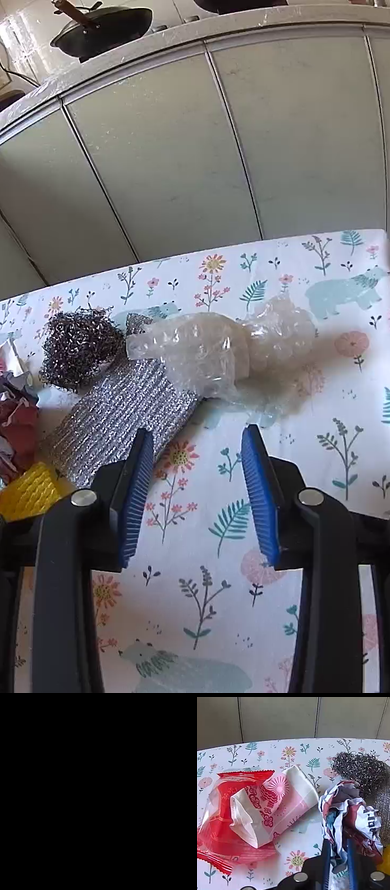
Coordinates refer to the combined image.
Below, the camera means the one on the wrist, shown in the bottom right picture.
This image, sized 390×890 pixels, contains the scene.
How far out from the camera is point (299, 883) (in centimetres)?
7.4

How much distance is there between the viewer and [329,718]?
2.826ft

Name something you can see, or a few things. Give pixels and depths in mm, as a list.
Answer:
- steel-wool ball (358, 771): 180 mm
- crumpled printed paper wad (352, 817): 124 mm

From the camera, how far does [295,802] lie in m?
0.176

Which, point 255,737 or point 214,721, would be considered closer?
point 214,721

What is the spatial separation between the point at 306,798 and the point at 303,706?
0.762m

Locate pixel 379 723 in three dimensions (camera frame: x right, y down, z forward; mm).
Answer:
(496, -435, 902)

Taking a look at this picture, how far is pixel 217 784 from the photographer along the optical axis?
6.53 inches

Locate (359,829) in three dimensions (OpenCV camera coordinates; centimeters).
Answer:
(4.7, 2.6, 11.9)

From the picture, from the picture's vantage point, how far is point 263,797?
0.549 ft

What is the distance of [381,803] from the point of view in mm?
184

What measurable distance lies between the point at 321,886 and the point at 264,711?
86.3cm

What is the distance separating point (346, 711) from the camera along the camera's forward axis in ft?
2.757

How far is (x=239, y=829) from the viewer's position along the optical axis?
0.500 ft

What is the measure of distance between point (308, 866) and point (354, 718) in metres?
0.961

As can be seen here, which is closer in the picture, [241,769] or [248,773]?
[248,773]

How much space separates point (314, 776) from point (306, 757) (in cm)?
4.4

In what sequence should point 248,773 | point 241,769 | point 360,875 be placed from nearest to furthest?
point 360,875 < point 248,773 < point 241,769
